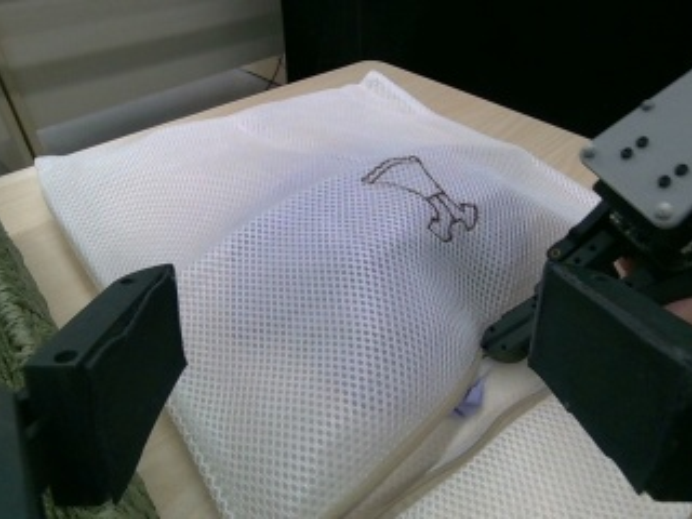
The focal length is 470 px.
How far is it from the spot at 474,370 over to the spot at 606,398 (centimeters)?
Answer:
My estimate is 19.5 cm.
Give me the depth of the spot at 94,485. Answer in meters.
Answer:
Estimated at 0.065 m.
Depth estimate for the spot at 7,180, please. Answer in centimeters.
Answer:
I'd estimate 39.1 cm.
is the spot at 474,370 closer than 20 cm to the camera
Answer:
no
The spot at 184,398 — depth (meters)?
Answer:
The camera is 0.238 m from the spot at 184,398.
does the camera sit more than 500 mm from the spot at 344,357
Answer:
no
